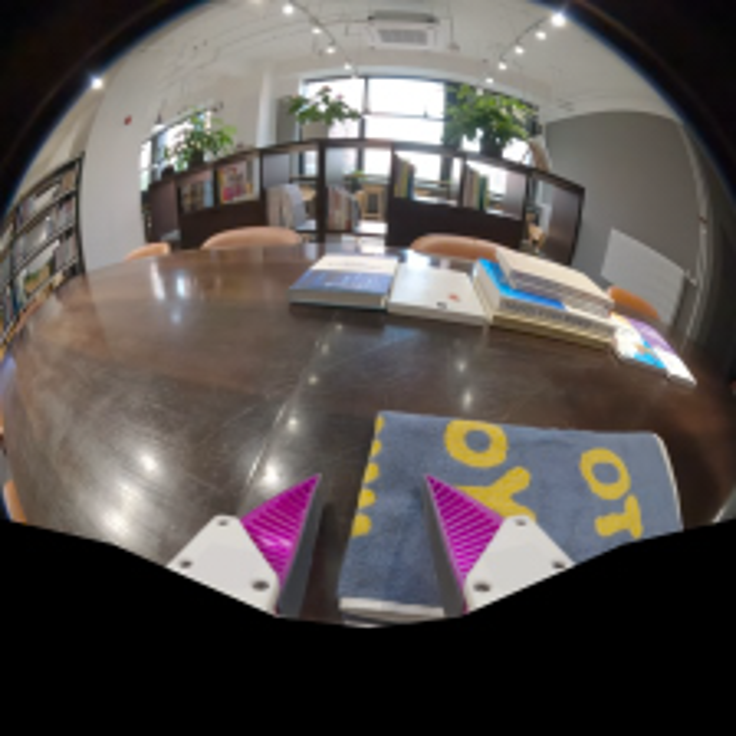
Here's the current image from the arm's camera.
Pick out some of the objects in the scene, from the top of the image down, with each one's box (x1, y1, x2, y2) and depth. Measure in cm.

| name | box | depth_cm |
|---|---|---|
| dark wooden bookshelf | [148, 138, 585, 266] | 130.7 |
| orange chair | [200, 227, 302, 250] | 82.5 |
| orange chair | [411, 233, 496, 263] | 75.9 |
| book | [499, 250, 614, 319] | 39.8 |
| book | [289, 253, 398, 309] | 43.9 |
| book | [476, 260, 614, 342] | 39.0 |
| book | [388, 263, 486, 325] | 44.4 |
| book | [490, 312, 611, 348] | 39.7 |
| blue towel | [338, 411, 680, 621] | 16.0 |

